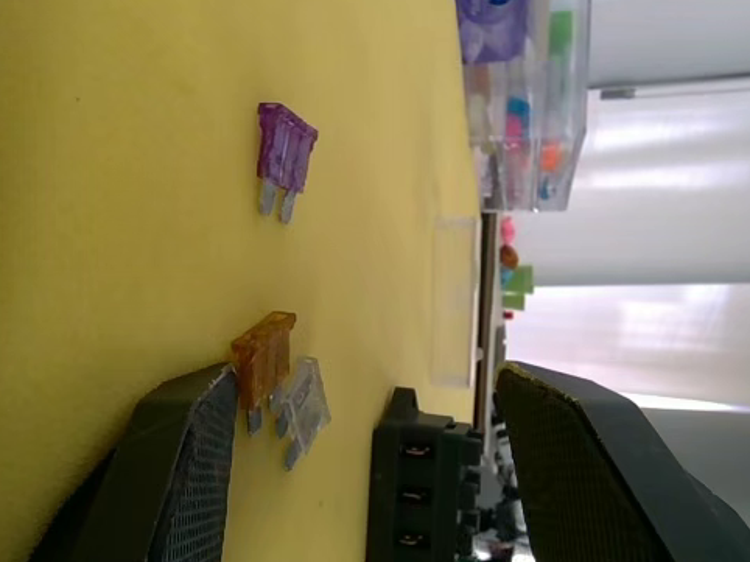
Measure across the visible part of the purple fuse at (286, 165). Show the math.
Physical span ≈ 2.2 cm
Edges: (285, 221), (288, 109)
Span in the image = √((288 - 285)² + (221 - 109)²) = 112 px
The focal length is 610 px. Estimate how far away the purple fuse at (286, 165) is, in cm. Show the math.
Depth = focal length × physical span / span in the image = 610 × 2.2 / 112 = 12.0 cm
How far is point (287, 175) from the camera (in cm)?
11.8
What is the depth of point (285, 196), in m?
0.12
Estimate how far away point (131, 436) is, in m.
0.07
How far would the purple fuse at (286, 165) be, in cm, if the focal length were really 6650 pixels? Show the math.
Depth = focal length × physical span / span in the image = 6650 × 2.2 / 112 = 130.6 cm
